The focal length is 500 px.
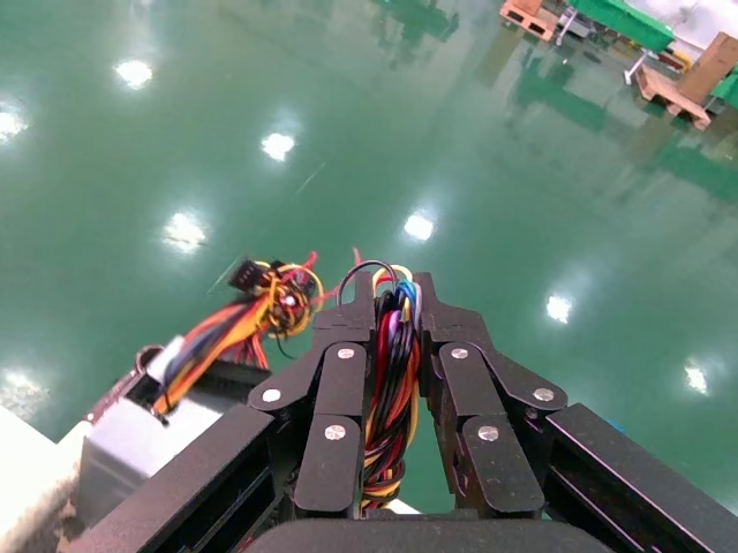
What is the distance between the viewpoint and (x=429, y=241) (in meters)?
2.13

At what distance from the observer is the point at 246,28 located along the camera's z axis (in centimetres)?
279.7

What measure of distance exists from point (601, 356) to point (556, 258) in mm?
561

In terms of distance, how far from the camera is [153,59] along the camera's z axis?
2249mm

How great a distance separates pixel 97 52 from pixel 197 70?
1.366 feet

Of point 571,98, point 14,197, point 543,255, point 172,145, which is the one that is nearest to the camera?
point 14,197

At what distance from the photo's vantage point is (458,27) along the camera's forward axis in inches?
171.18

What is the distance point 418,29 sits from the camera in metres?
3.89

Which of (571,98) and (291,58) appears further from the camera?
(571,98)

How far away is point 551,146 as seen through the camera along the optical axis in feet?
10.83

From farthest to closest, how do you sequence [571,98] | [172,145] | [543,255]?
1. [571,98]
2. [543,255]
3. [172,145]

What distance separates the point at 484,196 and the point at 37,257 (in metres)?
1.95

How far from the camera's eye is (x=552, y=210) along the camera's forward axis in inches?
107.00

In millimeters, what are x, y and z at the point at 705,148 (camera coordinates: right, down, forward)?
(2912, -1113, 4379)

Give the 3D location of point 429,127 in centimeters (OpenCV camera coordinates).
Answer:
(34.0, -84.0, 284.5)

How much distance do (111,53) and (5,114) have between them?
0.63 meters

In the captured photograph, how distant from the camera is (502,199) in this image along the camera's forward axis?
2.60m

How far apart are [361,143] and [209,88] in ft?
2.43

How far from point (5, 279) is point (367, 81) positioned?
2.23 m

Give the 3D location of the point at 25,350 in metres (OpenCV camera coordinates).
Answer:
(-0.838, 0.182, 1.202)

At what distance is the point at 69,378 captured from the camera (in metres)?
1.20

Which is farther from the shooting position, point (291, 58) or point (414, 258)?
point (291, 58)

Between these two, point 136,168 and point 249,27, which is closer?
point 136,168
